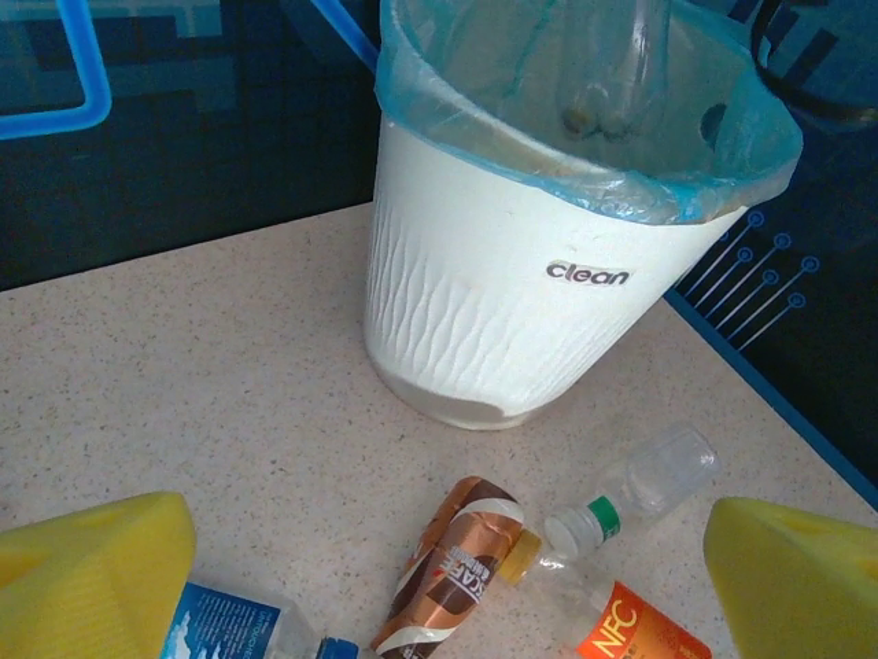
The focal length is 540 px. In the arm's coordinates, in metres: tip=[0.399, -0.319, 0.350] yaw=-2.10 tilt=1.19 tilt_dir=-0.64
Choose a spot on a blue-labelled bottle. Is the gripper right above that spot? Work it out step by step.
Blue-labelled bottle: pixel (220, 625)
Spot straight below the gripper: below the picture
Offset right in the picture ≈ -0.063 m
Offset up in the picture ≈ 0.032 m
Picture right, in the arm's axes = (cos(yaw), sin(yaw)) = (cos(-2.10), sin(-2.10)) = (-0.505, -0.863)
Picture up, in the arm's axes = (-sin(yaw), cos(yaw)) = (0.863, -0.505)
Move = offset right × picture right + offset up × picture up = -0.063 × (-0.505, -0.863) + 0.032 × (0.863, -0.505) = (0.059, 0.038) m
New position = tip + move = (0.399, -0.319) + (0.059, 0.038) = (0.458, -0.281) m
Distance to move = √(0.059² + 0.038²) = 0.070 m
Lined up (within 0.02 m)? 0.070 ≥ 0.02, so no
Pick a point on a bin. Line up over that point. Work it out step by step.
Bin: pixel (494, 316)
Spot straight below the gripper: below the picture
Offset right in the picture ≈ 0.072 m
Offset up in the picture ≈ 0.198 m
Picture right, in the arm's axes = (cos(yaw), sin(yaw)) = (cos(-2.10), sin(-2.10)) = (-0.505, -0.863)
Picture up, in the arm's axes = (-sin(yaw), cos(yaw)) = (0.863, -0.505)
Move = offset right × picture right + offset up × picture up = 0.072 × (-0.505, -0.863) + 0.198 × (0.863, -0.505) = (0.135, -0.162) m
New position = tip + move = (0.399, -0.319) + (0.135, -0.162) = (0.534, -0.481) m
Distance to move = √(0.135² + (-0.162)²) = 0.211 m
Already lined up (within 0.02 m)? 0.211 ≥ 0.02, so no
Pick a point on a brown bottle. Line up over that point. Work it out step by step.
Brown bottle: pixel (460, 570)
Spot straight below the gripper: below the picture
Offset right in the picture ≈ 0.082 m
Offset up in the picture ≈ 0.074 m
Picture right, in the arm's axes = (cos(yaw), sin(yaw)) = (cos(-2.10), sin(-2.10)) = (-0.505, -0.863)
Picture up, in the arm's axes = (-sin(yaw), cos(yaw)) = (0.863, -0.505)
Move = offset right × picture right + offset up × picture up = 0.082 × (-0.505, -0.863) + 0.074 × (0.863, -0.505) = (0.022, -0.108) m
New position = tip + move = (0.399, -0.319) + (0.022, -0.108) = (0.421, -0.427) m
Distance to move = √(0.022² + (-0.108)²) = 0.110 m
Already lined up (within 0.02 m)? 0.110 ≥ 0.02, so no
